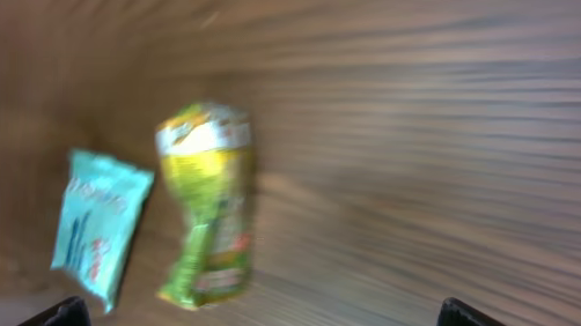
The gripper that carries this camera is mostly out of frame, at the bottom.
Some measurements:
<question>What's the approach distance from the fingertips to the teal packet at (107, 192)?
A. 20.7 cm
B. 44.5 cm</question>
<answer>A. 20.7 cm</answer>
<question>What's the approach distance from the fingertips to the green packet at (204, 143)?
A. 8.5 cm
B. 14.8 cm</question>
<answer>B. 14.8 cm</answer>
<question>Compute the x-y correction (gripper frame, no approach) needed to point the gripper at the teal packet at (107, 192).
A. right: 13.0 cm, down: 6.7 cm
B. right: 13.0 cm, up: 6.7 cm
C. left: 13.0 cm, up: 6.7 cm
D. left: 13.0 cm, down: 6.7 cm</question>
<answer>D. left: 13.0 cm, down: 6.7 cm</answer>
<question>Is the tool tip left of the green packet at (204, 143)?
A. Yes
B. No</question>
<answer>B. No</answer>
